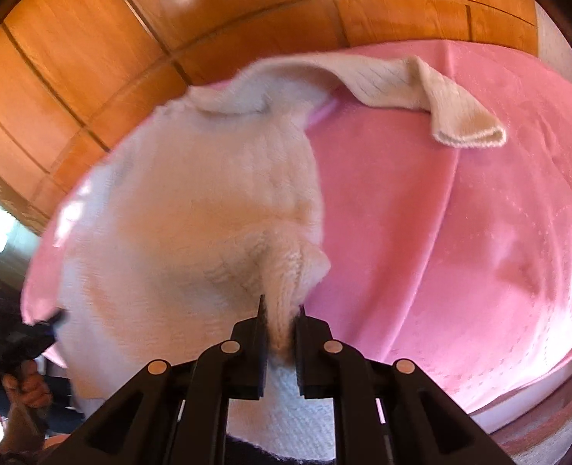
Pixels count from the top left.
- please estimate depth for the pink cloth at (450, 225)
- 13.0 centimeters
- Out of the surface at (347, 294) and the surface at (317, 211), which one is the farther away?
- The surface at (317, 211)
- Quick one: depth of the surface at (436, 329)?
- 10.6 centimeters
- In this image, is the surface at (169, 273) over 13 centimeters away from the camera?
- Yes
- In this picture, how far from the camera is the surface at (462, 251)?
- 11.8 centimeters
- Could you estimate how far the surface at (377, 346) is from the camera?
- 11.2 centimeters
